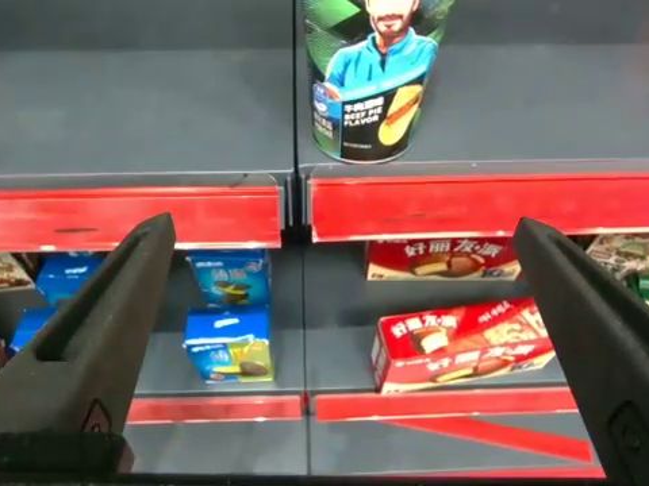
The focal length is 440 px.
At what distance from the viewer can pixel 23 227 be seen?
276mm

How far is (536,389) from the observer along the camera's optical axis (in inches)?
24.66

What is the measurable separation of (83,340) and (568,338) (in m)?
0.100

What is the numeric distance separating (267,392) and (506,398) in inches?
13.36

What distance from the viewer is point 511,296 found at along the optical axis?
27.44 inches

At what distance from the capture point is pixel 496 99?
1.056ft

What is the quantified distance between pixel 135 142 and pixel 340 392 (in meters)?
0.459

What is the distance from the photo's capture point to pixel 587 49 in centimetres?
36.0

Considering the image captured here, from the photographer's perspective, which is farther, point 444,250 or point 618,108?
point 444,250

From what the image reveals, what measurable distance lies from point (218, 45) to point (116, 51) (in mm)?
77

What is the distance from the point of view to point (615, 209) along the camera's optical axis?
300mm

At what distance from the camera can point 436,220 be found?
0.984 feet

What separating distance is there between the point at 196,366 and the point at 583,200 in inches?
18.51

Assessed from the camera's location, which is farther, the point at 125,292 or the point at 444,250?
the point at 444,250

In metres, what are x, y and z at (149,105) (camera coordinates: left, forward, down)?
(0.118, 0.295, -0.093)

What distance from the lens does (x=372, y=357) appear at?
0.629 metres

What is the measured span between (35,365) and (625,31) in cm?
47.1

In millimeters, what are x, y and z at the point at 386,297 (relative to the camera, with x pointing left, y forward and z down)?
(-97, 701, 86)

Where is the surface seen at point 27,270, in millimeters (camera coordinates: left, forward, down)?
(441, 645, 41)

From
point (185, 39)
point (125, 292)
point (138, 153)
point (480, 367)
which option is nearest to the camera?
point (125, 292)

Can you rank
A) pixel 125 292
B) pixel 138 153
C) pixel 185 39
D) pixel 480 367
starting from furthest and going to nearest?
pixel 480 367 → pixel 185 39 → pixel 138 153 → pixel 125 292

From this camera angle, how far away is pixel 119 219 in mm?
279
